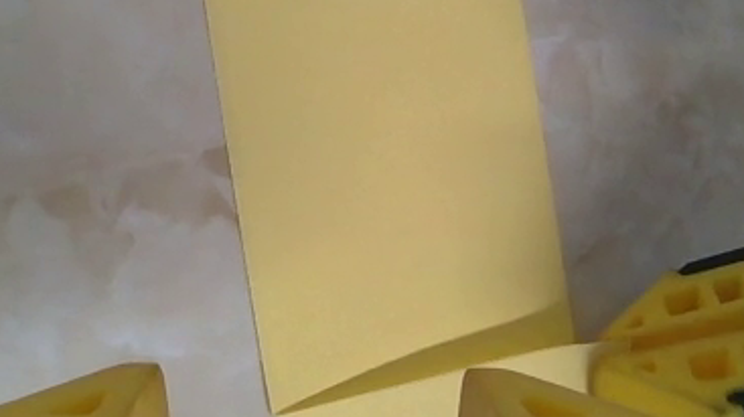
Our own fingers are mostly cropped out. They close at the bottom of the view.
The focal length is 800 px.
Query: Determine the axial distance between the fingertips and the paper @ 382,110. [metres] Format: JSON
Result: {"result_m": 0.116}
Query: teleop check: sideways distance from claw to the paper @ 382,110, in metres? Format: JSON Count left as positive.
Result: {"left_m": -0.018}
